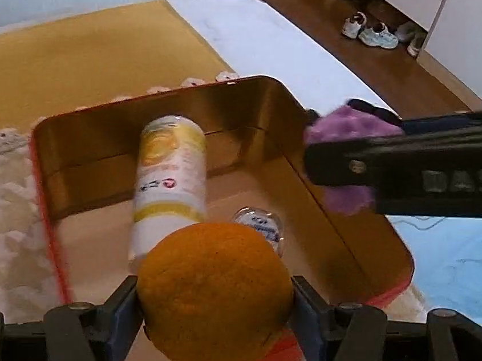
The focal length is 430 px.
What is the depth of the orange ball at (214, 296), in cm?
13.3
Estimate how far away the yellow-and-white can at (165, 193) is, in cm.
25.4
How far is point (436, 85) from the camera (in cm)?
183.3
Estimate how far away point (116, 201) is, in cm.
30.1
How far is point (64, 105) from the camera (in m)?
0.354
